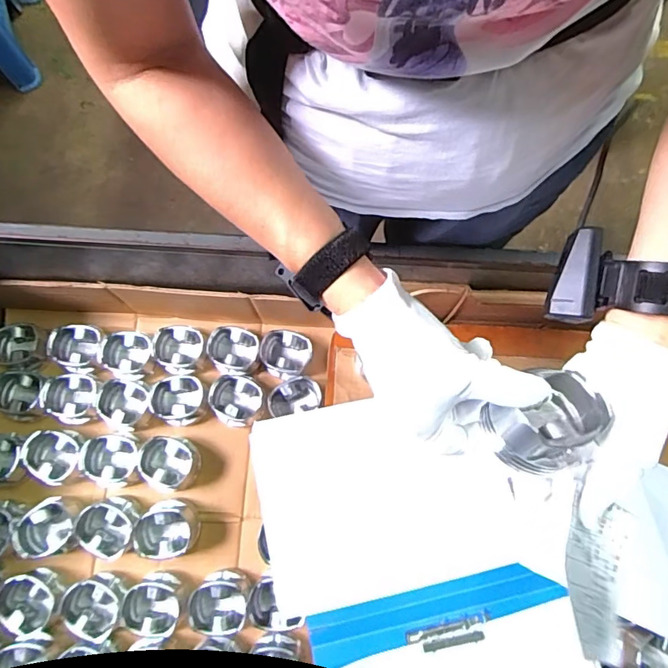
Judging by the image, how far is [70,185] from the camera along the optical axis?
4.169ft

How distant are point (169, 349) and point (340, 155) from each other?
1.554ft

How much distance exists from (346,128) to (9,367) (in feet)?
2.087

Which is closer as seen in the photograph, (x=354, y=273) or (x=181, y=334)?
(x=354, y=273)

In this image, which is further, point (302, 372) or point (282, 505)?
point (302, 372)

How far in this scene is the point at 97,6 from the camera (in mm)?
239

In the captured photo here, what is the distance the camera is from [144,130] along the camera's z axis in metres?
0.299

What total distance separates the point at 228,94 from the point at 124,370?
1.613ft

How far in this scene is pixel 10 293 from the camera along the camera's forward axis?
2.204ft

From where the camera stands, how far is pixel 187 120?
29.4 cm

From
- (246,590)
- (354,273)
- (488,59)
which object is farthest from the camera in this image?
(246,590)

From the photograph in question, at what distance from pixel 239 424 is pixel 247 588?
213mm

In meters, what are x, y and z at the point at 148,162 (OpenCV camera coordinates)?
(-0.522, -0.482, 1.331)

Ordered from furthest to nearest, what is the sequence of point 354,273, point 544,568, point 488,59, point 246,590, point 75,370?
point 75,370 > point 246,590 > point 544,568 > point 354,273 > point 488,59

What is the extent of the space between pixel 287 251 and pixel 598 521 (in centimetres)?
30.2

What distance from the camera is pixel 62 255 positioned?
0.571m

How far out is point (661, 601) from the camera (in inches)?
22.40

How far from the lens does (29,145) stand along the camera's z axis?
134.3cm

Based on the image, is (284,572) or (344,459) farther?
(344,459)

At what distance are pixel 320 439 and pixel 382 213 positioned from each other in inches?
12.88

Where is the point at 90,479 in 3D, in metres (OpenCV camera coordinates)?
(-0.341, 0.203, 0.660)

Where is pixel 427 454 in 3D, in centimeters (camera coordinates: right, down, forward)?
(12.2, 15.7, 61.9)

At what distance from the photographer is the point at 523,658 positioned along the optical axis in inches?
23.08
